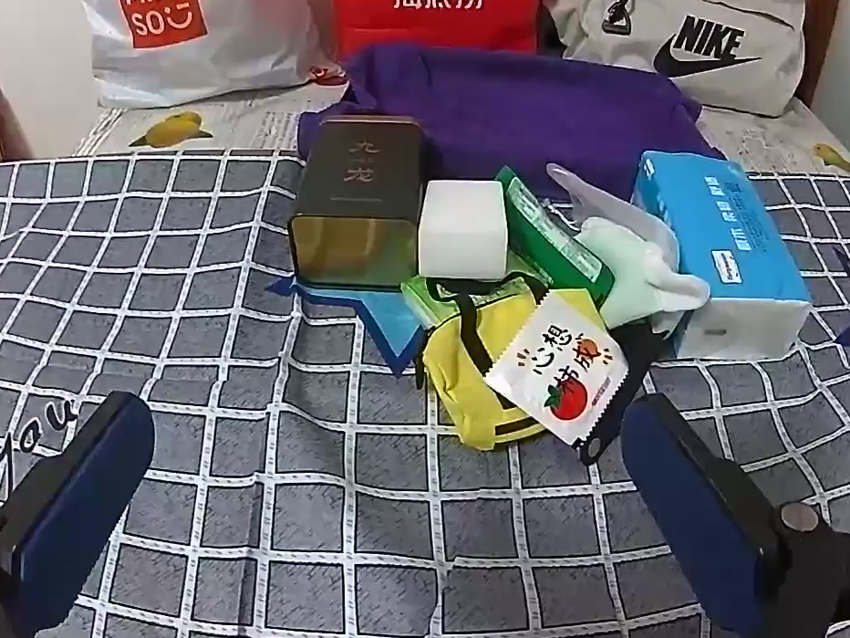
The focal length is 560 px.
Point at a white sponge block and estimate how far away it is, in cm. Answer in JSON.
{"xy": [461, 223], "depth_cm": 31.5}
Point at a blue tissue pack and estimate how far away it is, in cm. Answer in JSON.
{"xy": [730, 243], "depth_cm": 30.5}
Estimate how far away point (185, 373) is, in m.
0.308
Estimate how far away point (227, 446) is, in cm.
27.3
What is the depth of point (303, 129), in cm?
42.9
